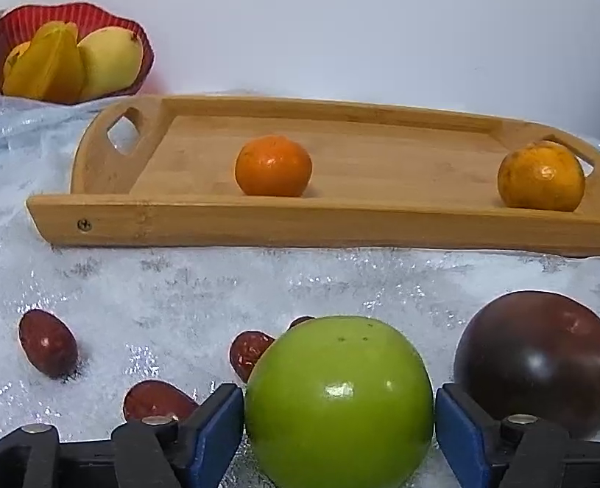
Prompt: Give the pixel coordinates of the wooden tray.
Response: <347, 231>

Prompt: Depth comparison between the surface at <473, 6> and the surface at <498, 441>: which is farther?
Response: surface at <473, 6>

Prompt: What's the distance to the dark purple fruit from the camera position in mm? No need to be exact. Number only.
Response: 167

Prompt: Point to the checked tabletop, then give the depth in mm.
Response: No checked tabletop visible.

Prompt: What's nearer the camera in this picture, the surface at <369, 259> or the surface at <372, 155>?
Response: surface at <369, 259>

Prompt: Give the pixel coordinates of a green apple.
Response: <339, 408>

